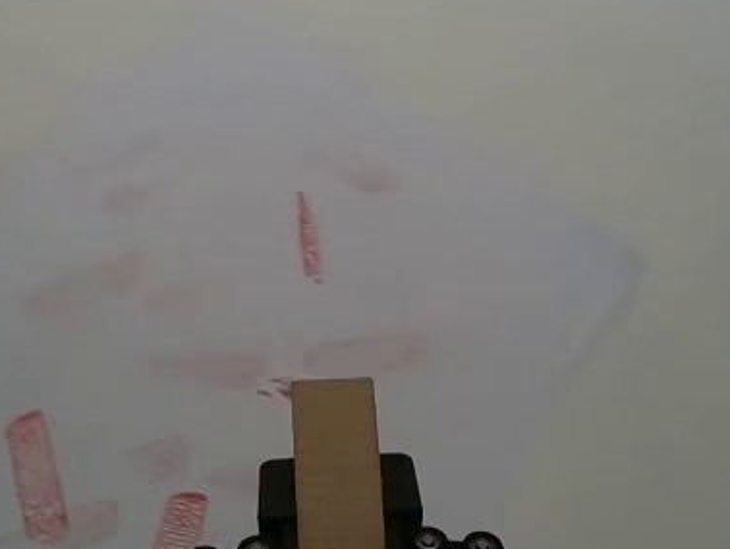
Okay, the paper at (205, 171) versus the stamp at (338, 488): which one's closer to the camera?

the stamp

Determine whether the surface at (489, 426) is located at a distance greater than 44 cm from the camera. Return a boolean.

false

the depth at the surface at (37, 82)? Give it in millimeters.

approx. 299 mm

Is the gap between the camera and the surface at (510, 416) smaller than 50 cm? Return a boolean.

true

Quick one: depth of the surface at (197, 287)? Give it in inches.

approx. 10.3 in

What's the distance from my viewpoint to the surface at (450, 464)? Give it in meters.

approx. 0.239 m

